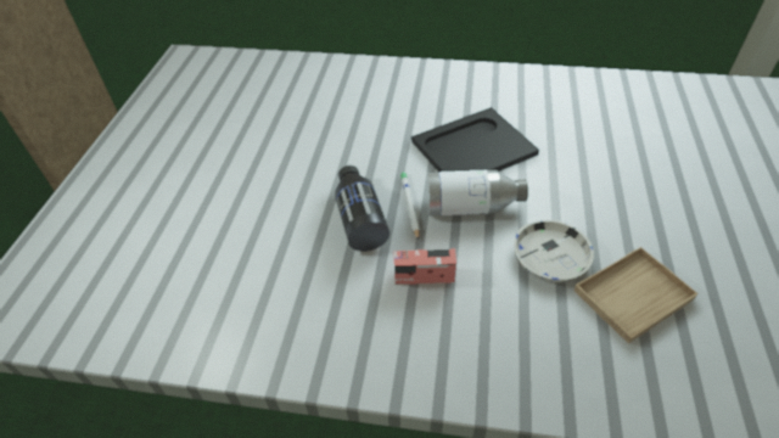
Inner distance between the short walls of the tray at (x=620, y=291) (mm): 105
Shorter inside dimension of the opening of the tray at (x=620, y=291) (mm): 80
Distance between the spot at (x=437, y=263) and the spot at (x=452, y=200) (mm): 101
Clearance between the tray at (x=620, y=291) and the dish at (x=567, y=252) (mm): 7
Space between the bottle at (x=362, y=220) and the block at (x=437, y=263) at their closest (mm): 38
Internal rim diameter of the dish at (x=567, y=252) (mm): 90
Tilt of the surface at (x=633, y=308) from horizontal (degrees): 0
